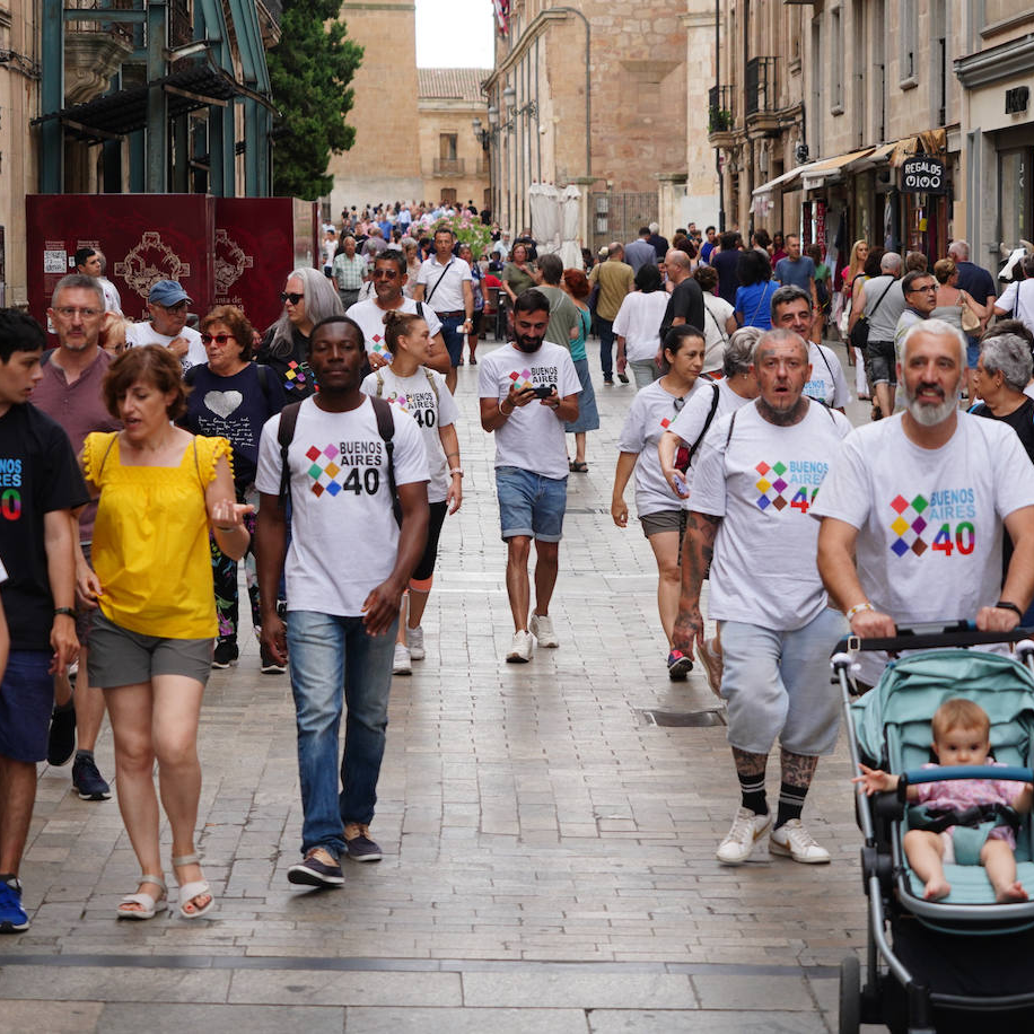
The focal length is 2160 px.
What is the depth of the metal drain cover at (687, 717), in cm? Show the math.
Endpoints: (643, 719), (723, 717)
Real size ~ 34.5 cm
Size in the image = sqrt((723 - 643)**2 + (719 - 717)**2) = 80 px
Depth = focal length * real size / size in the image = 2160 * 34.5 / 80 = 931.5 cm
